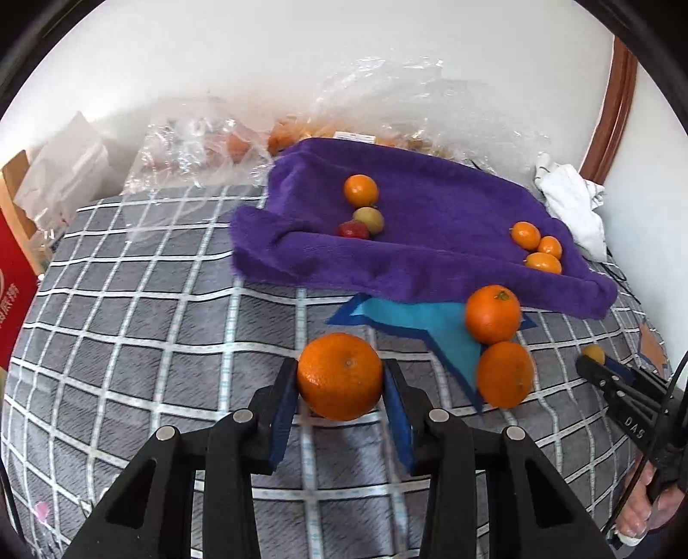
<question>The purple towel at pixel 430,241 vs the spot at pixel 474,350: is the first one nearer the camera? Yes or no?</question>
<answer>no</answer>
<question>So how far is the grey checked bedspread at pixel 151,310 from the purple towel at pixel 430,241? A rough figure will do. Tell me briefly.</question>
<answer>Estimated: 233 millimeters.</answer>
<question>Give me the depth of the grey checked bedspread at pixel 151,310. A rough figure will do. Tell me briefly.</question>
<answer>Looks like 149 millimeters.</answer>
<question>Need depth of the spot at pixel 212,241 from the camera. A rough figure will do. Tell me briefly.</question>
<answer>Roughly 196 millimeters from the viewpoint.</answer>
